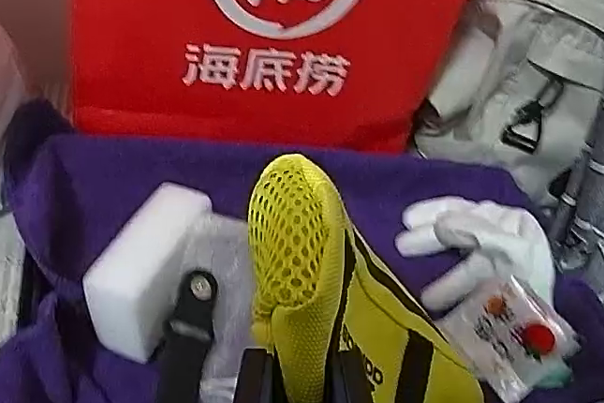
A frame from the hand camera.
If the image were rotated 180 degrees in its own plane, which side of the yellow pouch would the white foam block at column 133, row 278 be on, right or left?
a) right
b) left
a
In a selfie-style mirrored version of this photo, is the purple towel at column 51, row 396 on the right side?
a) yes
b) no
a
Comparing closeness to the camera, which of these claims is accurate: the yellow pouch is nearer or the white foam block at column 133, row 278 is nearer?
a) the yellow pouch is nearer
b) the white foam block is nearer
a
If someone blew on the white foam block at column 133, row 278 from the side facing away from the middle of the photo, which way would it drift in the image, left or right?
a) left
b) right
b
